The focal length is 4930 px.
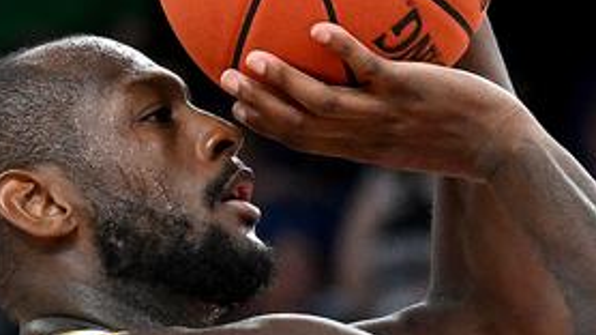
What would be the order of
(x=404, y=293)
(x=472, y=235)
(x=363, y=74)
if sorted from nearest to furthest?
(x=363, y=74) < (x=472, y=235) < (x=404, y=293)

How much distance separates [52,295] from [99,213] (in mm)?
158

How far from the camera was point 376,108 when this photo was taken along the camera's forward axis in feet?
24.7

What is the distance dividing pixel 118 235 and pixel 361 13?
60cm

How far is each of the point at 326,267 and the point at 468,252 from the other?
33.8 ft

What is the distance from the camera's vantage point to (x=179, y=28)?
8220 mm

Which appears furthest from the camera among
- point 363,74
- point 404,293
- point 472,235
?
point 404,293

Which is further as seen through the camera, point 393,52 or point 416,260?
point 416,260

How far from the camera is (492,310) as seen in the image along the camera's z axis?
8982mm

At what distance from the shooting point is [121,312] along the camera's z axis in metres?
8.10

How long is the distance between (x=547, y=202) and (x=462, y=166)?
18cm

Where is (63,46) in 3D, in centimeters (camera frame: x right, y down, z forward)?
(-40, -20, 834)

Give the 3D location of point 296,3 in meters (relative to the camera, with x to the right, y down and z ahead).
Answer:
(0.00, -0.26, 7.81)

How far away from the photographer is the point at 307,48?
7.75m

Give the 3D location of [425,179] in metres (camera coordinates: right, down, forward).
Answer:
(0.48, 0.04, 18.51)

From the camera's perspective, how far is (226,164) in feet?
27.0

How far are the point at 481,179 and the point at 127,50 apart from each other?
799mm

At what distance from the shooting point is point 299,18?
7.79 meters

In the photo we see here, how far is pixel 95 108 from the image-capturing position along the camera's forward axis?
8.19 metres

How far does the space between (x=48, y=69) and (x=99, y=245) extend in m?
0.34

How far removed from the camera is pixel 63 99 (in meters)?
8.19

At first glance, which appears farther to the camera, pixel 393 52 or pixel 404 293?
pixel 404 293
